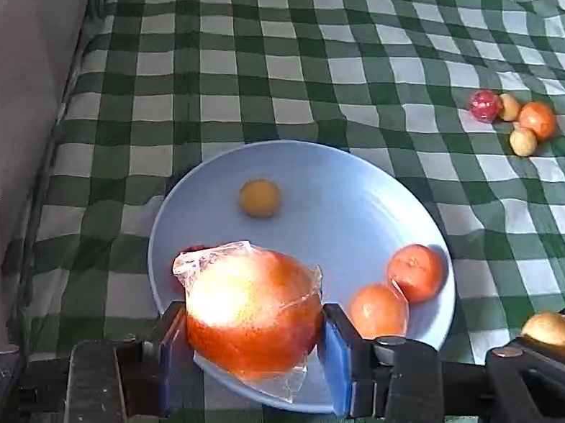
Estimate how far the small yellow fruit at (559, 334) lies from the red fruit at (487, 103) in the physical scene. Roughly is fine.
~0.34 m
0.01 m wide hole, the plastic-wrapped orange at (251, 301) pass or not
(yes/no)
no
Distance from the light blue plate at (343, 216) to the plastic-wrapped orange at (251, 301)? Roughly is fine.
It comes to 0.26 m.
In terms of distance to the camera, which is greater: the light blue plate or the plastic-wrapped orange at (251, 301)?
That would be the light blue plate.
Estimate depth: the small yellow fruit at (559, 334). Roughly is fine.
Roughly 0.17 m.
